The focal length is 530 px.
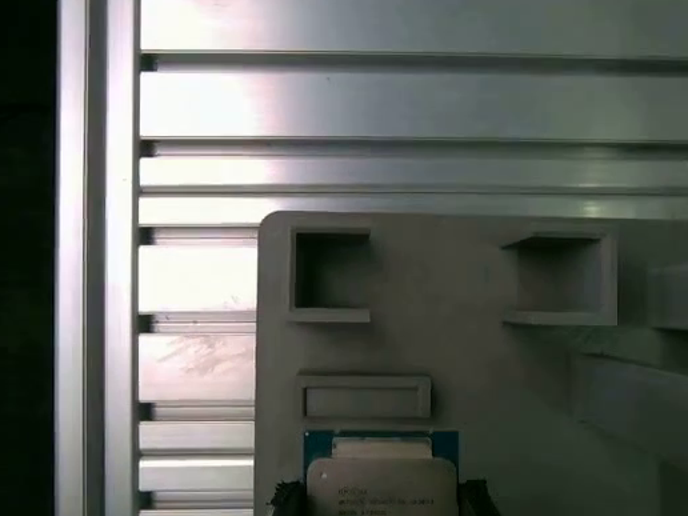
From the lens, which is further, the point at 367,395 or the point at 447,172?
the point at 447,172

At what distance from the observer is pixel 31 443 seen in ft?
3.408

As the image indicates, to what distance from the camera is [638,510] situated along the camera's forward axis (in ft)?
0.754

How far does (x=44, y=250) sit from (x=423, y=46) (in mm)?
1043

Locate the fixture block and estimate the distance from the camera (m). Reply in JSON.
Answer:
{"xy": [483, 350], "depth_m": 0.233}

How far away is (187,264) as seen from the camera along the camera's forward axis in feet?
0.789

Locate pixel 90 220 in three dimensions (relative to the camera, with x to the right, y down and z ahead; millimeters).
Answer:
(-115, -17, 240)

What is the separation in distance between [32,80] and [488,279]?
3.800 feet

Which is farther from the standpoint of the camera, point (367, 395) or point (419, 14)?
point (419, 14)

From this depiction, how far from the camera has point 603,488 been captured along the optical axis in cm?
23.0

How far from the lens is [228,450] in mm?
234

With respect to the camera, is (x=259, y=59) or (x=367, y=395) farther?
(x=259, y=59)

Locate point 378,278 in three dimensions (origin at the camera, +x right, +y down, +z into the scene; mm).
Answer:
(15, 9, 235)

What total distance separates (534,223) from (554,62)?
0.257ft

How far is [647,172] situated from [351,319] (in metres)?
0.162

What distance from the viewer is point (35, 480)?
1034 millimetres

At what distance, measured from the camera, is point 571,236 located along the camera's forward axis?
0.661 feet

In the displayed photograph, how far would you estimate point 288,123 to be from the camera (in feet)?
0.805

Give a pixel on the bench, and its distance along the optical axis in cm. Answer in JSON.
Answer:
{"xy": [456, 96], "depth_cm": 24.8}
